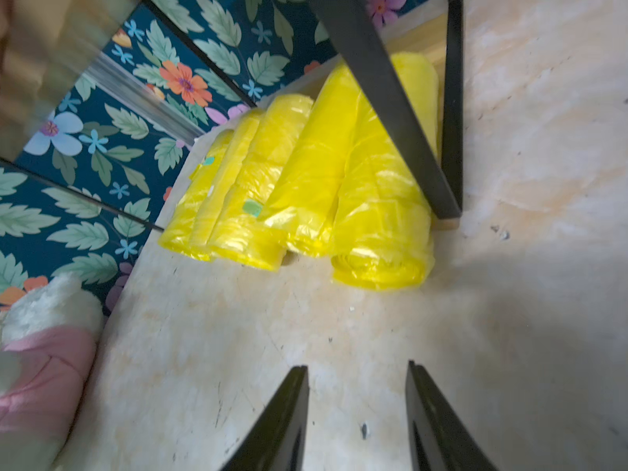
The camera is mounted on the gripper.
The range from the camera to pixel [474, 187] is 15 cm.
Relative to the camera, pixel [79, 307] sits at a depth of 42 cm.
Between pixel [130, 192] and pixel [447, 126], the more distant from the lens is pixel [130, 192].
